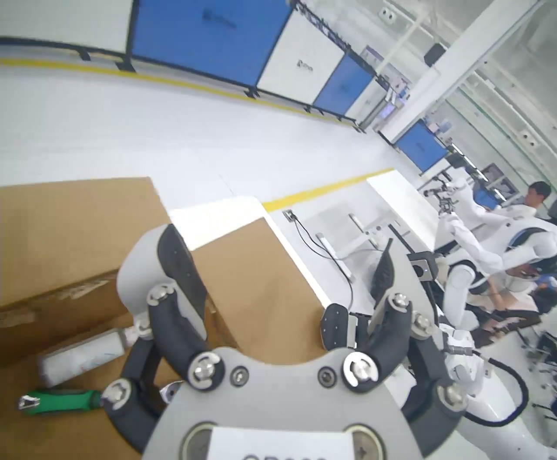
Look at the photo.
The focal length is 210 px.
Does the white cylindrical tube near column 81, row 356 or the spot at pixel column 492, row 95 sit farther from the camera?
the spot at pixel column 492, row 95

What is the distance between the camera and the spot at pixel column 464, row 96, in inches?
187.6 in

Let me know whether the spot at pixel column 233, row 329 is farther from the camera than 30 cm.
no

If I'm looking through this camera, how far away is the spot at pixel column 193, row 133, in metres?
1.758 m

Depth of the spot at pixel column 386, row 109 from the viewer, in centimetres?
501.8 cm

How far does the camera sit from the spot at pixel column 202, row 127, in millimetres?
1864 mm

